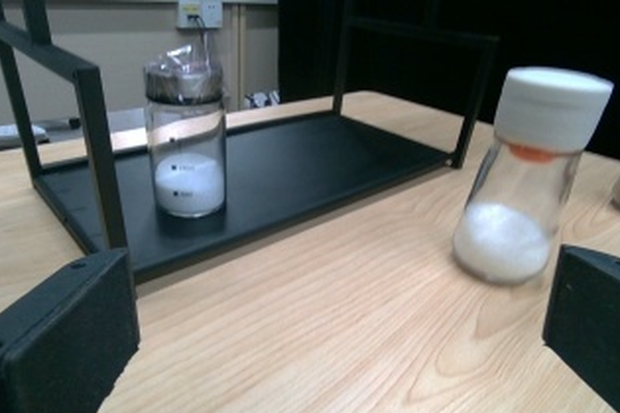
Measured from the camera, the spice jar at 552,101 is 27.2 centimeters away.
